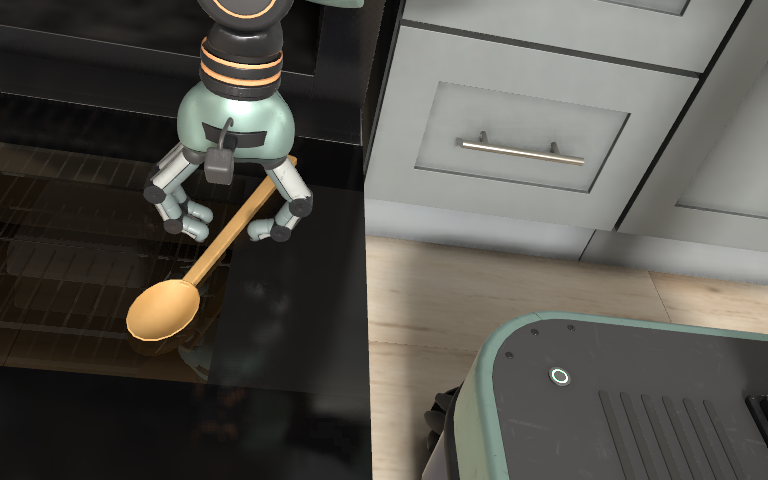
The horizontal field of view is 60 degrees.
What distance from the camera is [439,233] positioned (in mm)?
1111

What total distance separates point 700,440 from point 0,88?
809mm

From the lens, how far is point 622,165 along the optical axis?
968 millimetres

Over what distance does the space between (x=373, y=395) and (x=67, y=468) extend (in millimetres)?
488

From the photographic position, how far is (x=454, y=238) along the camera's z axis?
1120mm

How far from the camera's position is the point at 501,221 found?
1.097 m

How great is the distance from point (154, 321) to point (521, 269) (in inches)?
28.39

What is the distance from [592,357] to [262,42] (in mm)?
439

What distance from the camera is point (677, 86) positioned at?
0.881 metres

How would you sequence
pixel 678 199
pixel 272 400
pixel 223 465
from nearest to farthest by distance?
pixel 223 465
pixel 272 400
pixel 678 199

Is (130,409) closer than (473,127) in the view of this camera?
Yes

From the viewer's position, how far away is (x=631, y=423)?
2.005 ft

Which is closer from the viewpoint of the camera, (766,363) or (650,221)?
(766,363)

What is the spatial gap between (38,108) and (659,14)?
0.730 metres

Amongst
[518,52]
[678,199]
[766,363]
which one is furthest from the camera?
[678,199]

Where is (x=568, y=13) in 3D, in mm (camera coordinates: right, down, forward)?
(224, -275, 807)

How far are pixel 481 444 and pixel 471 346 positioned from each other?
401 millimetres

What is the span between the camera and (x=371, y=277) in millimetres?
1037

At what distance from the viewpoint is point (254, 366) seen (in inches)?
20.60

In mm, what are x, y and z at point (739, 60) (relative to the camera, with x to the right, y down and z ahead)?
(459, -232, 858)

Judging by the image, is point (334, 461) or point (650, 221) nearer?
point (334, 461)

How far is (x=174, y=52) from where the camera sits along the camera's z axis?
81.3 centimetres

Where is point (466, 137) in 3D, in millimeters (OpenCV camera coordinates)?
(116, -144, 935)
